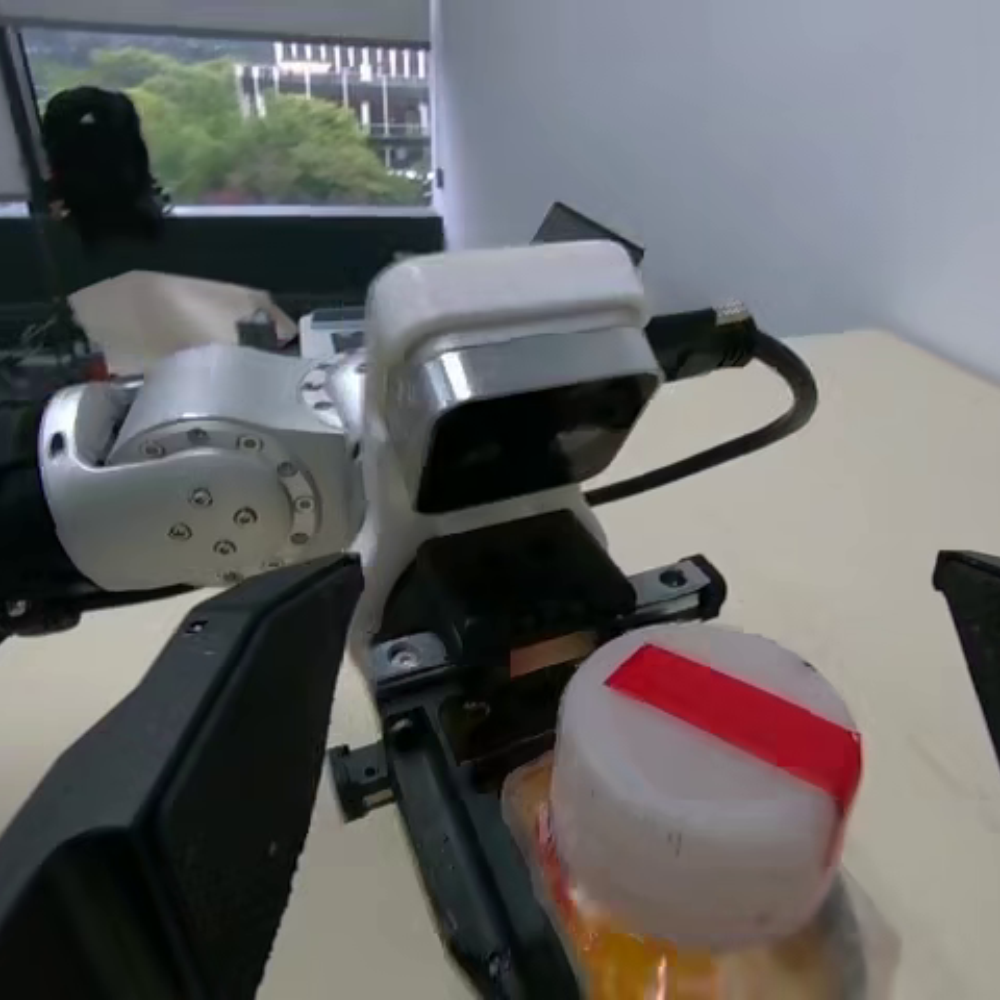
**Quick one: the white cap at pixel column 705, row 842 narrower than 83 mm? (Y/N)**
Y

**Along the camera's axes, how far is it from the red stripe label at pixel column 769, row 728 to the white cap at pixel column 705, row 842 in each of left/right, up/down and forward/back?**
left: 10 mm, then down: 11 mm, then back: 9 mm

